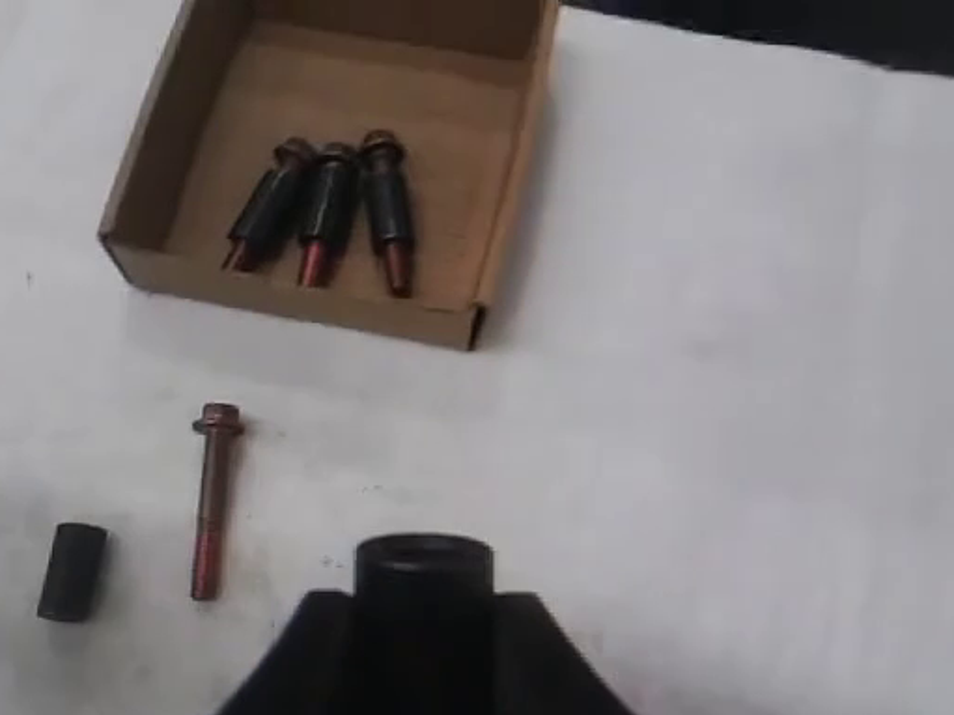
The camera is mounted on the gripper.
In the wrist camera image, does the loose sleeve near (71, 574) need to be moved right or left to be at the box near (508, 187)? Answer in JSON. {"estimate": "right"}
In terms of the image's left and right, which way does the held sleeve near (420, 682) go to reach the loose sleeve near (71, 574)? Answer in JSON. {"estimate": "left"}
To end up at the box near (508, 187), should the loose bolt be nudged left or right? Answer in JSON. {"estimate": "right"}
Would a robot that picked up the loose sleeve near (71, 574) and carried it to the held sleeve near (420, 682) need to move it farther from the camera or closer to the camera? Answer in JSON. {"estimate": "closer"}
Measured from the camera, is the held sleeve near (420, 682) closer or farther than the box near (508, 187)? Answer in JSON. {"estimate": "closer"}
In this photo, would you say the loose sleeve near (71, 574) is down or up from the box near (508, 187)? Answer in JSON. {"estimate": "down"}
With respect to the picture, does the held sleeve near (420, 682) head down or up to reach the box near (508, 187)? Answer in JSON. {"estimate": "up"}
